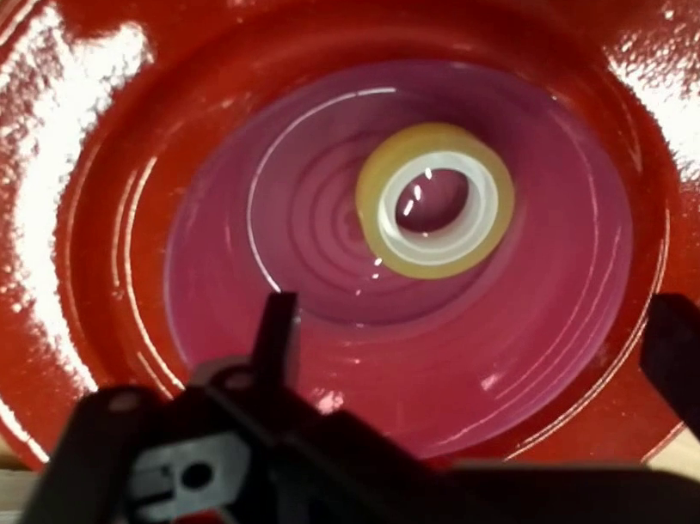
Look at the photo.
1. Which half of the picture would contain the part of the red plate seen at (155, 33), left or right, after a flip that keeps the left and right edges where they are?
left
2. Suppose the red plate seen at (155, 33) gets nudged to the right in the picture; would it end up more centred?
yes
